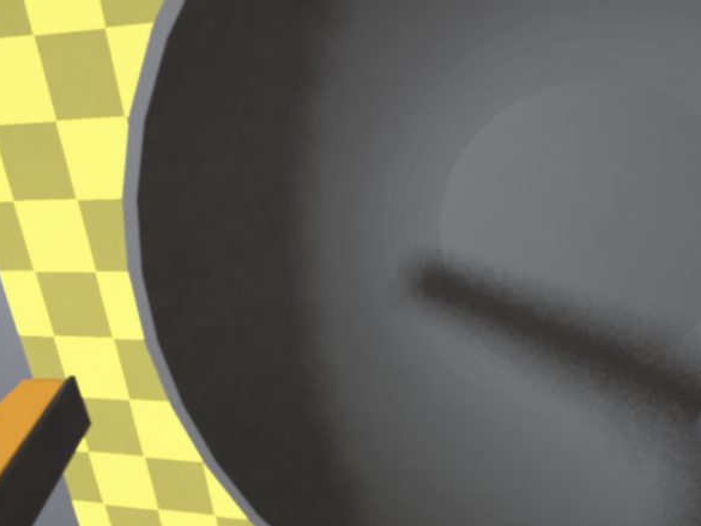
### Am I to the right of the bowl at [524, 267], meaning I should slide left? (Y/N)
N

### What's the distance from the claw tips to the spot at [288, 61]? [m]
0.072 metres

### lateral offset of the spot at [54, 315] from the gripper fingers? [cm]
10.9 centimetres to the left

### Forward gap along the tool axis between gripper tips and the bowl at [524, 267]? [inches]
2.3 inches

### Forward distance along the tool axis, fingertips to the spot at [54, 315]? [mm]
88 millimetres

